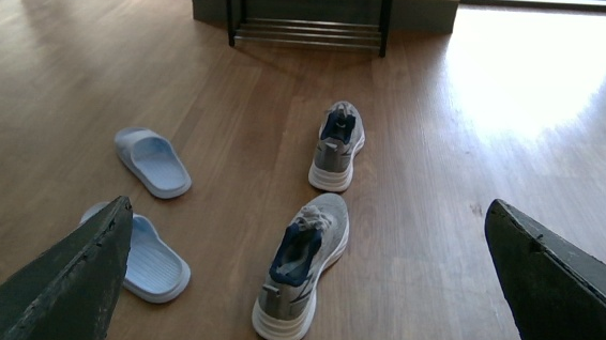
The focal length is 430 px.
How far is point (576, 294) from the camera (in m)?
0.073
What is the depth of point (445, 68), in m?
1.281
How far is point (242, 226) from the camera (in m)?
0.757
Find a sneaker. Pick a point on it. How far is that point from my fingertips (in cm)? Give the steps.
Where the fingertips would meet: pixel (307, 210), depth ≈ 10.0 cm
Sneaker: pixel (315, 237), depth ≈ 59.2 cm
Ahead = object depth − fingertip depth = 59.2 − 10.0 = 49.2 cm
Right of the fingertips ≈ 4.9 cm
Down from the fingertips ≈ 14.8 cm
Total distance = √(ahead² + right² + down²) = √(49.2² + 4.9² + 14.8²) = 51.6 cm
